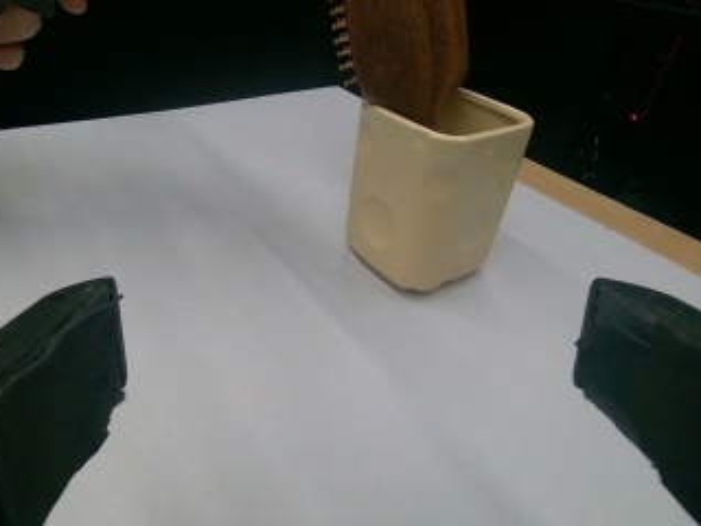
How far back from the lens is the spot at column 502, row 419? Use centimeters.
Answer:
About 24.8 centimeters from the camera.
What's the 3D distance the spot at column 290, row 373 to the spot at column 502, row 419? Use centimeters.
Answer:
Somewhere around 11.1 centimeters.
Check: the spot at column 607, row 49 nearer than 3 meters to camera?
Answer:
Yes.
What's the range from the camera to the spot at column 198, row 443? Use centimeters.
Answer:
The camera is 21.5 centimeters from the spot at column 198, row 443.
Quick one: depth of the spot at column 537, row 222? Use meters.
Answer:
Roughly 0.417 meters.
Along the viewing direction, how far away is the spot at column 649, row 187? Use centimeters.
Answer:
The camera is 183.1 centimeters from the spot at column 649, row 187.
